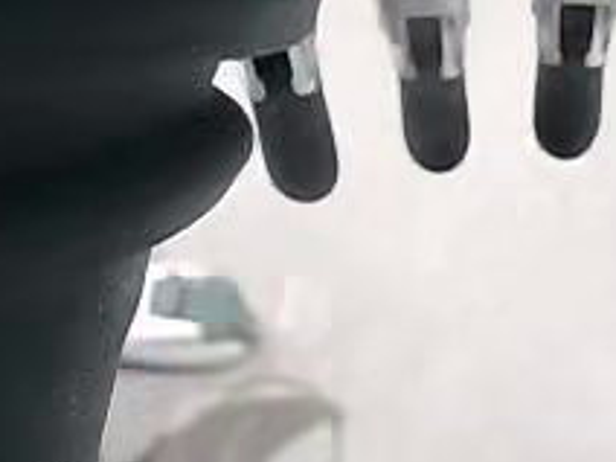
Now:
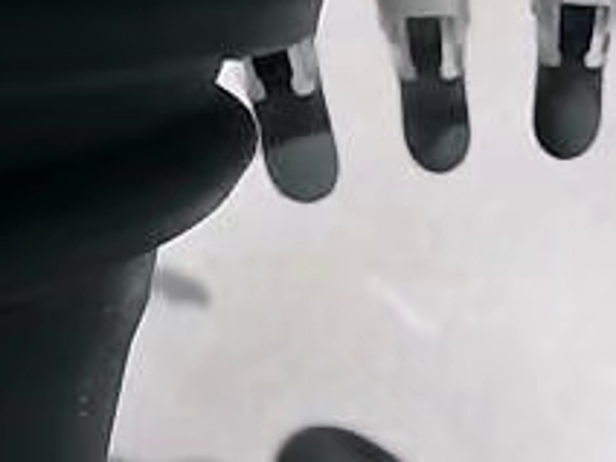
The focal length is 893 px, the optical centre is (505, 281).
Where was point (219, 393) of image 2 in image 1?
out of view
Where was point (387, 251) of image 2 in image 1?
out of view
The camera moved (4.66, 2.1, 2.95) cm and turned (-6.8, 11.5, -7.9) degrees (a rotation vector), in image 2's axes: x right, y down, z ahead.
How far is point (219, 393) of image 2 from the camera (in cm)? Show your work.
Same point in image 1: out of view, so can't triangulate
Estimated depth ≈ 52.6 cm
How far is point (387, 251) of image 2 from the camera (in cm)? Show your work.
Same point in image 1: out of view, so can't triangulate
Estimated depth ≈ 53.2 cm
